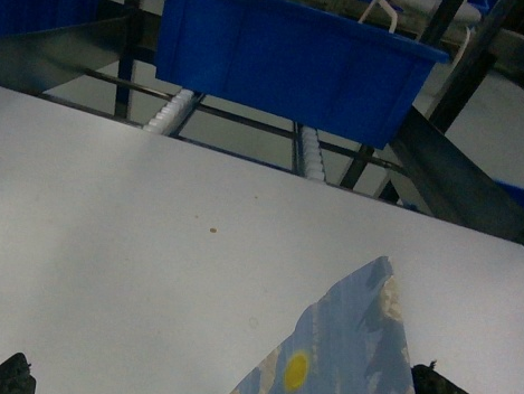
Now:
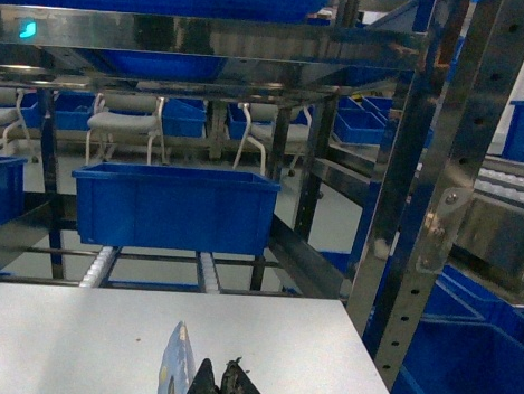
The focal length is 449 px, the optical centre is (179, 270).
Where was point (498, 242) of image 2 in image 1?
out of view
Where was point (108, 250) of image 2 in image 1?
[188, 94]
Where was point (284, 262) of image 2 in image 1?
[409, 167]
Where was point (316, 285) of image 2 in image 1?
[454, 210]
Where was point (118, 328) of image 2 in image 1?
[187, 205]
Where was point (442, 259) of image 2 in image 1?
out of view
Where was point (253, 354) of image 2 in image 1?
hidden
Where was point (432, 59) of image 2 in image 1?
out of view
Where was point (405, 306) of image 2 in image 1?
out of view
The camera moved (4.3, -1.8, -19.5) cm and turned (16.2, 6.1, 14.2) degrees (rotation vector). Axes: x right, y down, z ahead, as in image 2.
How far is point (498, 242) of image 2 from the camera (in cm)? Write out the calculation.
Match in image 1: out of view, so can't triangulate
Depth: about 54.4 cm
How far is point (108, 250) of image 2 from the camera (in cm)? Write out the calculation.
Match in image 1: (188, 94)
Lens distortion: small
Without the rotation = (188, 94) rotated by (-16.2, -6.1, -14.2) degrees = (115, 236)
Shift in y = 236 - 250 = -14 px
Pixels from centre = 236 - 270 = -34 px
Depth = (focal length * move down - pixels from centre * move ahead) / shift = (449 * (-1.8) - (-34) * (-19.5)) / (-14) = (-808.2 - 663) / (-14) = -1471.2 / (-14) = 105.1 cm
